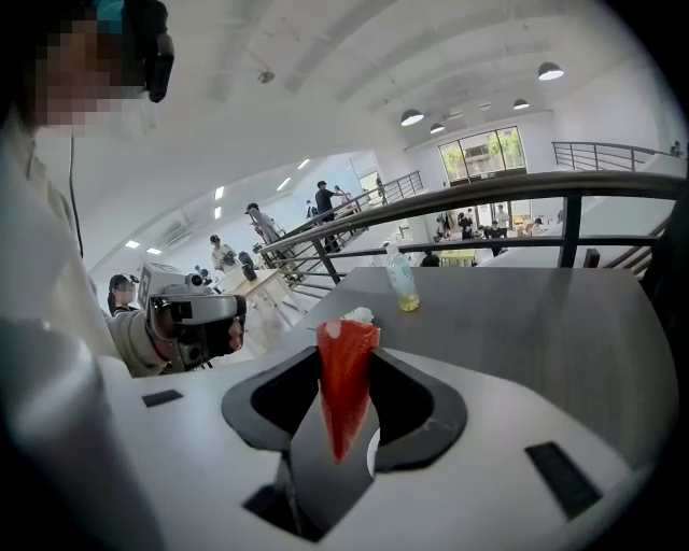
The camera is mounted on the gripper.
Query: distance from camera to the watermelon slice at (345,371)?
Result: 8.5 cm, roughly.
Query: Less than 110 cm between the lens and the spot at pixel (278,139)? (yes/no)
Result: No.
Query: Is it the spot at pixel (335,302) or the spot at pixel (313,341) that's farther from the camera?
Result: The spot at pixel (335,302) is further.
Query: Tell me the distance from the camera to the spot at pixel (365,287).
Result: Close to 70.8 cm.
